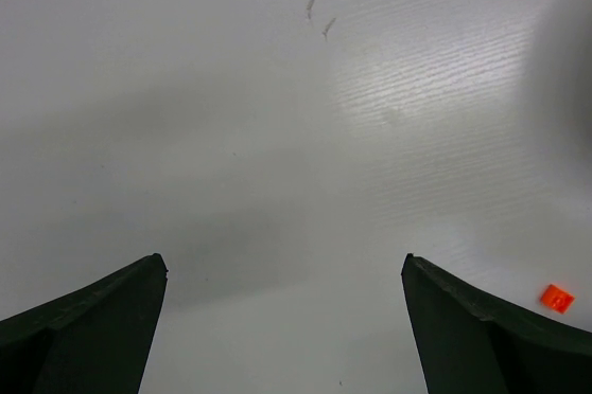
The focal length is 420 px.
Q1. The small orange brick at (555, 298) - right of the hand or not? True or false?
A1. true

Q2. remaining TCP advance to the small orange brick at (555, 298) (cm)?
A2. 6.6 cm

